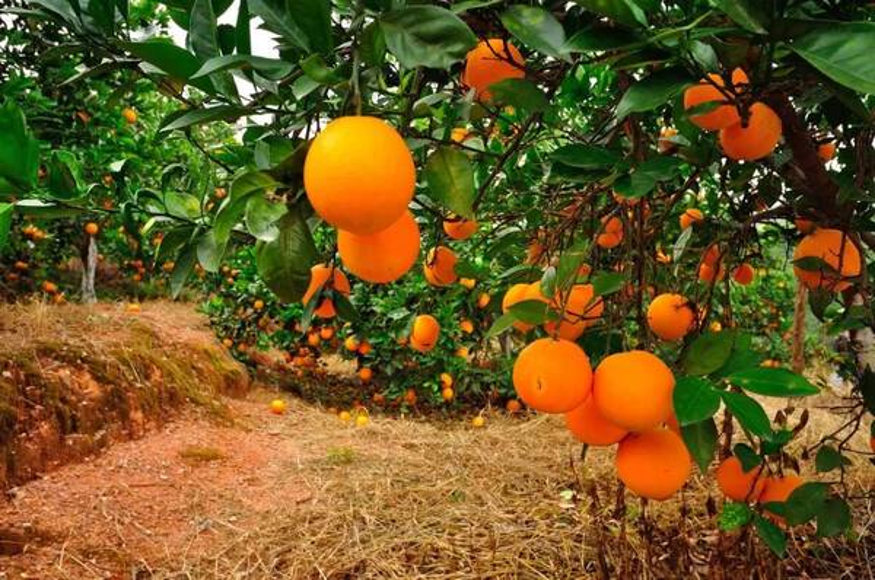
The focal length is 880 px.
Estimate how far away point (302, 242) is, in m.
0.677
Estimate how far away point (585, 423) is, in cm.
88.7
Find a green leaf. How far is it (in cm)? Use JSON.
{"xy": [245, 64], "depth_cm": 65.3}
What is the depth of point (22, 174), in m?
0.779
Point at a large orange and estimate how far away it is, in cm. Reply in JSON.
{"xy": [359, 175], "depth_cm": 59.7}
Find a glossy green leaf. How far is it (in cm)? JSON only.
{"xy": [426, 37], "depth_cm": 61.2}
